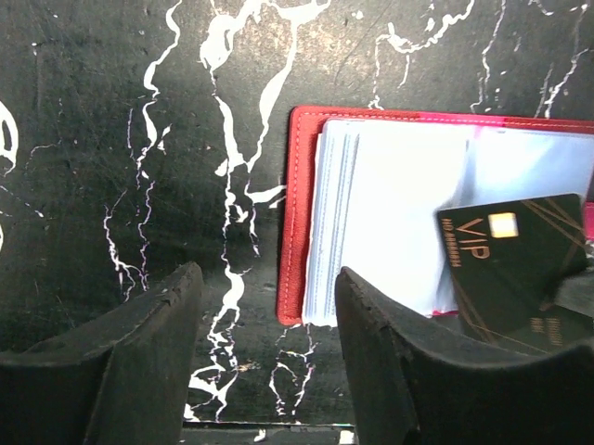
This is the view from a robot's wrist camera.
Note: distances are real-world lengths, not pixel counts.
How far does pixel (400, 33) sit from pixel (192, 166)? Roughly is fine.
Just about 4in.

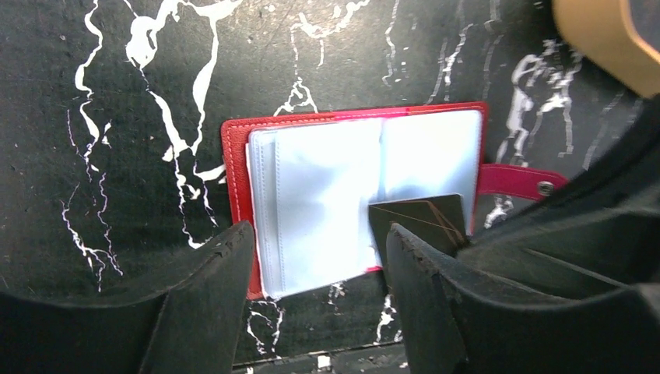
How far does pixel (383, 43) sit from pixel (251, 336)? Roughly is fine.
Just about 7in.

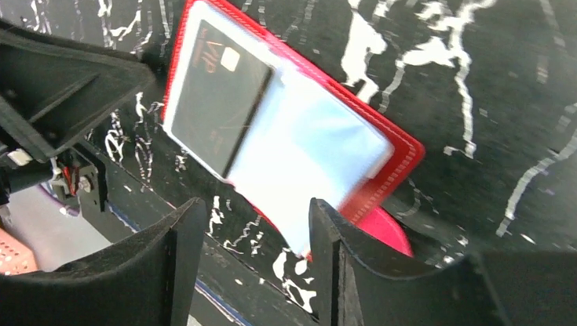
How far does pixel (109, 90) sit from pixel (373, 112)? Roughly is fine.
Just about 7in.

